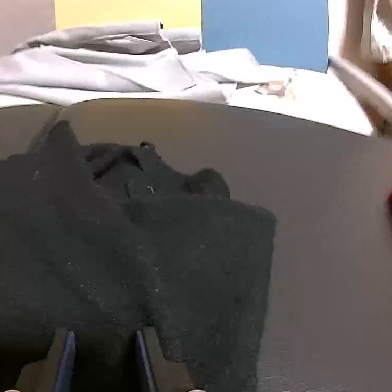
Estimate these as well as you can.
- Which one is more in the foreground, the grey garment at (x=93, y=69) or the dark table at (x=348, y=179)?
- the dark table
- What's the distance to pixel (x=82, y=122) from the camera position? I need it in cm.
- 33.6cm
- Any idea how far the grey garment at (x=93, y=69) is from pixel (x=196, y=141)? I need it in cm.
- 44.1cm
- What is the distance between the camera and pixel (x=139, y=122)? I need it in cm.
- 34.2cm
